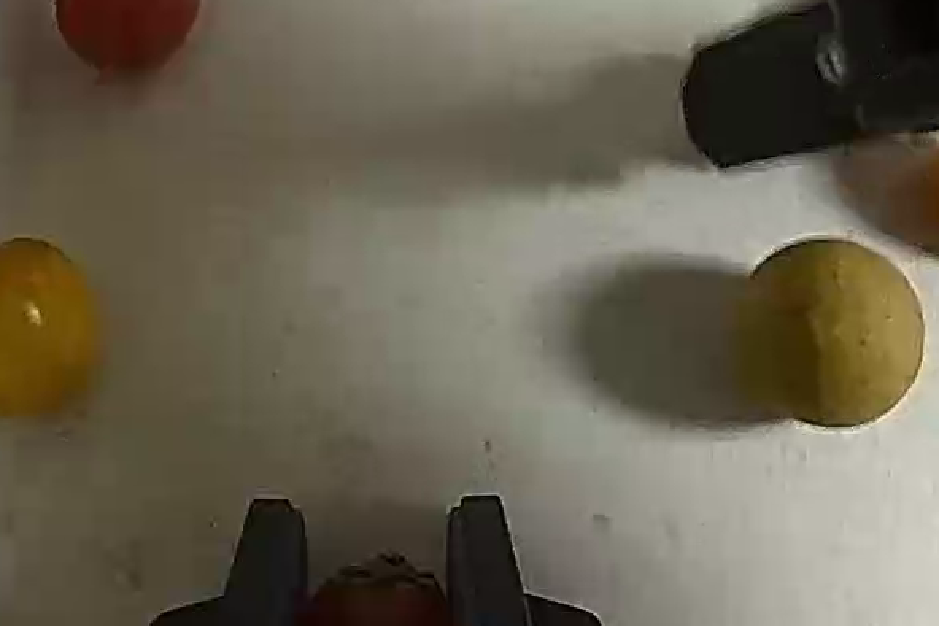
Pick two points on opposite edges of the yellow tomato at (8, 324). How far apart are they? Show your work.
Actual size ≈ 2.4 cm
Edge pixels: (8, 240), (8, 418)
Size in pixels = 418 − 240 = 178 px
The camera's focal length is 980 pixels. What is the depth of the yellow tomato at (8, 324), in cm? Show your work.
Distance from the camera = focal length × actual size ÷ size in pixels = 980 × 2.4 ÷ 178 = 13.2 cm
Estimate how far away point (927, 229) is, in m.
0.143
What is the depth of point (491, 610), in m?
0.097
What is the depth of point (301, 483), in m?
0.135
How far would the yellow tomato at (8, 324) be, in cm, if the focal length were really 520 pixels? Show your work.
Distance from the camera = focal length × actual size ÷ size in pixels = 520 × 2.4 ÷ 178 = 7.0 cm
